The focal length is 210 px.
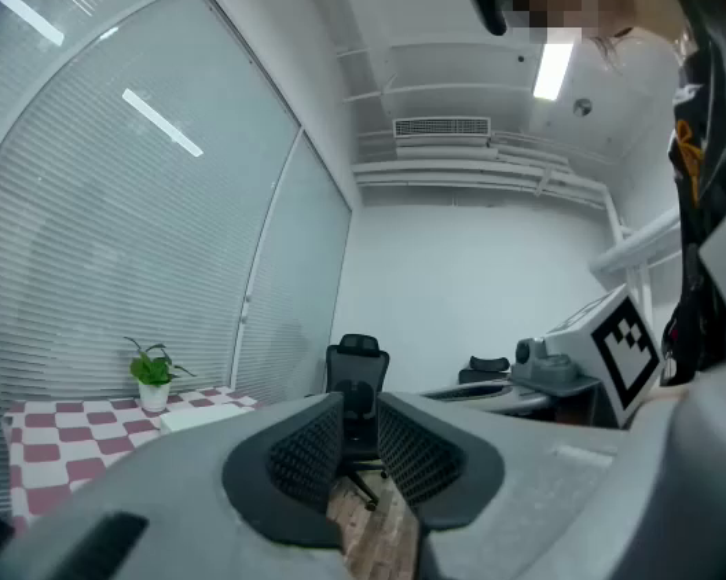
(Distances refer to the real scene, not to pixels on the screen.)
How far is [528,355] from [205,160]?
3.676ft

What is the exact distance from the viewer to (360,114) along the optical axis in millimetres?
2045

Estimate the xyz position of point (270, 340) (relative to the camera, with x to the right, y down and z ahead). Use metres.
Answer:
(-0.569, 0.308, 1.186)

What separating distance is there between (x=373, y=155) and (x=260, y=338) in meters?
2.37

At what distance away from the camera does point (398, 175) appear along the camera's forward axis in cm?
211.7

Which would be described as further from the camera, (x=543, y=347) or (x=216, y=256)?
(x=216, y=256)

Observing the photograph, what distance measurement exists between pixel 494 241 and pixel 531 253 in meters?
0.46

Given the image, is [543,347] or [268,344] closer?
[543,347]

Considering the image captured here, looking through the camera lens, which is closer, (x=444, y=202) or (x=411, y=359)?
(x=411, y=359)

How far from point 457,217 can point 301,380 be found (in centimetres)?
233.3

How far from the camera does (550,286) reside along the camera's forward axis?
1.81 meters

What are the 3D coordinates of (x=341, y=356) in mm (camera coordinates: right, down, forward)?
(-183, 576, 1727)

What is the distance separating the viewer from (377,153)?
228.6cm

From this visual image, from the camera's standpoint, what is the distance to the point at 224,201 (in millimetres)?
801

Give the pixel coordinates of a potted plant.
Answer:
(151, 371)

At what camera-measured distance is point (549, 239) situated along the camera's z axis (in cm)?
194.0

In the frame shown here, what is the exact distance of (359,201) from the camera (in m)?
2.46

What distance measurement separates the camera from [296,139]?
119.3cm
